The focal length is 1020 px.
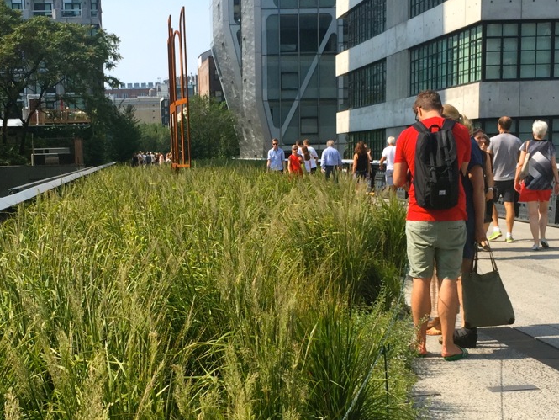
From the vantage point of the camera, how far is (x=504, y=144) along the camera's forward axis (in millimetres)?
16064

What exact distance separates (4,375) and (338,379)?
1875mm

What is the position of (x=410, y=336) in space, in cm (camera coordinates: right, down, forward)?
(93, 90, 726)

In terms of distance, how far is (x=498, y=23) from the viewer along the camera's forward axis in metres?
40.2

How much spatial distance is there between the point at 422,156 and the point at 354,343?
8.01ft

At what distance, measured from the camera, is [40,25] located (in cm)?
6870

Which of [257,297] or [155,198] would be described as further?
[155,198]

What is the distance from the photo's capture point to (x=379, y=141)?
57058 millimetres

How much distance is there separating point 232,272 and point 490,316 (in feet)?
10.9

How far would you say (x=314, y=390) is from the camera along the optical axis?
5.24 metres

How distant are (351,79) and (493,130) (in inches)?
965

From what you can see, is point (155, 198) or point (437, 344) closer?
point (437, 344)

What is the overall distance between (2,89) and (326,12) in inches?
966

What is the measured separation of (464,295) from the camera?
26.9 ft

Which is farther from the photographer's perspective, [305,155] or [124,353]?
[305,155]

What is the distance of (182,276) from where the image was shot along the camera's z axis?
6.32 meters

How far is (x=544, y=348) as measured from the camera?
824 cm

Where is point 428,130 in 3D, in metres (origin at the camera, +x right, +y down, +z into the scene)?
(1.10, -0.59, 7.67)

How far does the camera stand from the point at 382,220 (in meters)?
11.0

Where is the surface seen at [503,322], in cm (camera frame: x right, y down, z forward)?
(179, 90, 820)

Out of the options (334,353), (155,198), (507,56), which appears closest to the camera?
(334,353)

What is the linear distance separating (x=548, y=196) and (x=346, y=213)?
21.6 feet

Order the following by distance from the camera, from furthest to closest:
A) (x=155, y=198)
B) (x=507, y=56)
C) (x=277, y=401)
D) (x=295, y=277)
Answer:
(x=507, y=56) > (x=155, y=198) > (x=295, y=277) > (x=277, y=401)
